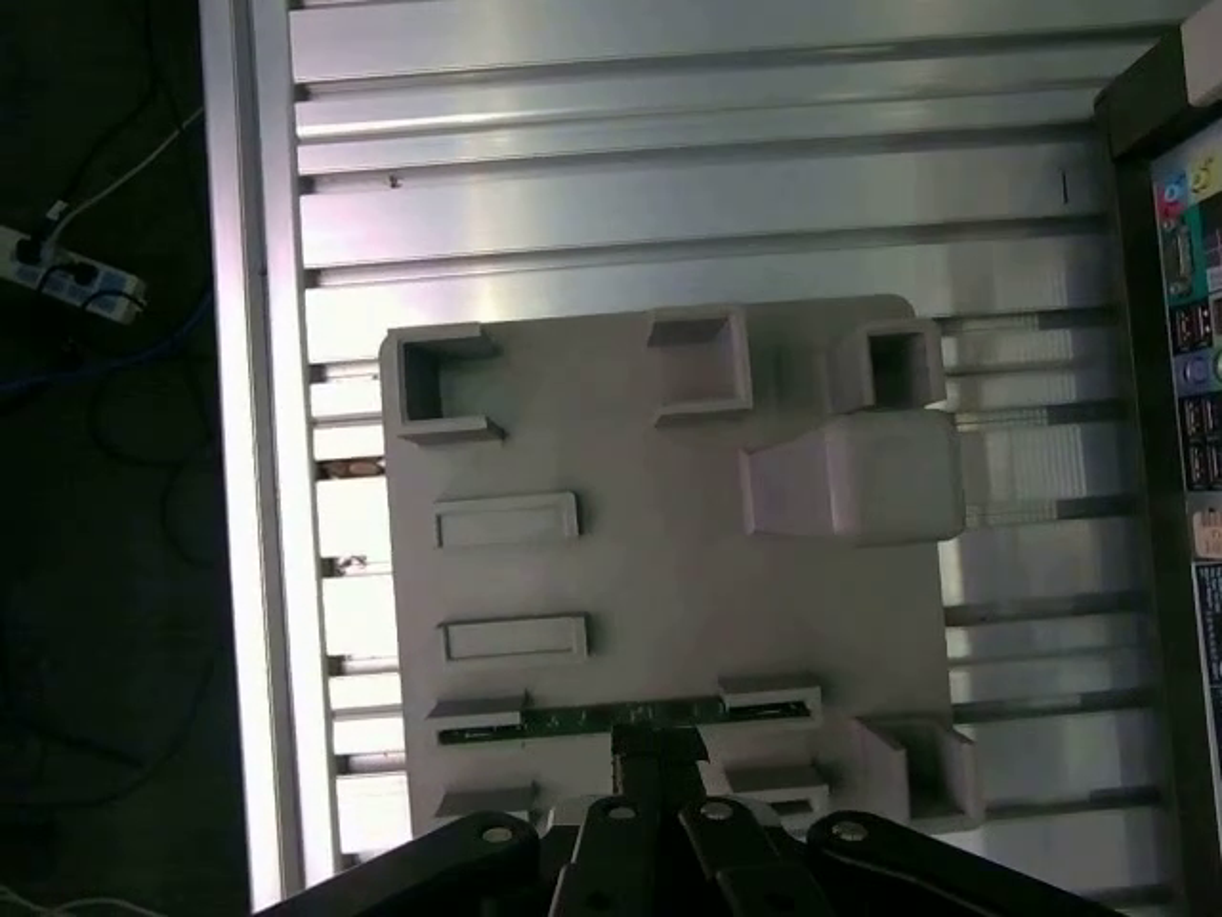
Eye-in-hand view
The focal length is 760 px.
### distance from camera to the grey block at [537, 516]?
That's 292 mm.

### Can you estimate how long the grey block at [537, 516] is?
It's 55 mm long.

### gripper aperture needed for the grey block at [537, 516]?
My estimate is 18 mm.

